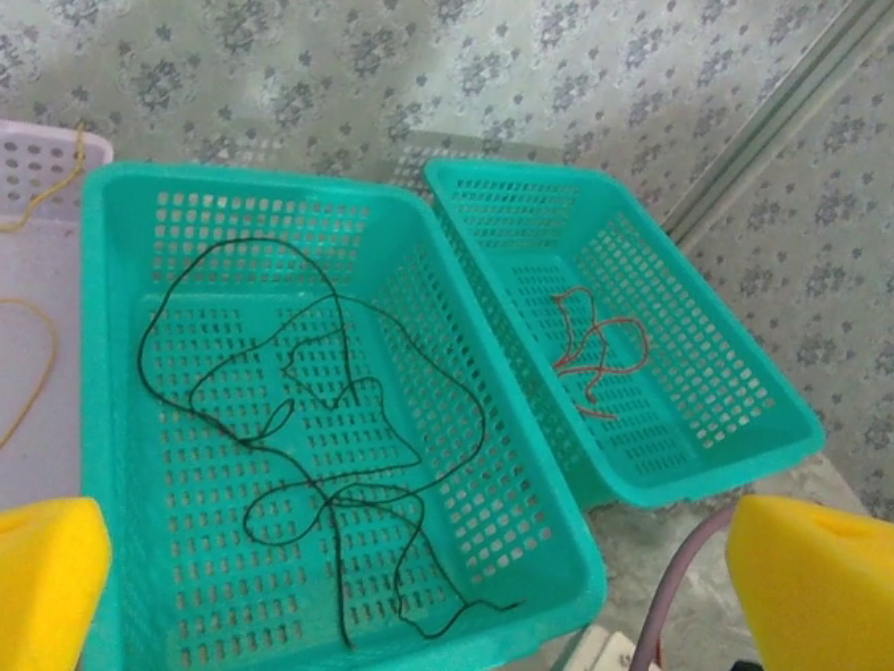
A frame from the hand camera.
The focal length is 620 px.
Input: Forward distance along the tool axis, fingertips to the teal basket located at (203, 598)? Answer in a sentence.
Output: The gripper's remaining advance to be level with the teal basket located at (203, 598) is 18 cm.
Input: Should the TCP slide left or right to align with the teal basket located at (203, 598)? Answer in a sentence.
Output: For alignment with the teal basket located at (203, 598), the direction of travel is left.
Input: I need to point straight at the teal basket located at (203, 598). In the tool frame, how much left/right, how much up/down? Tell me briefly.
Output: It's 12 cm left and 24 cm down.
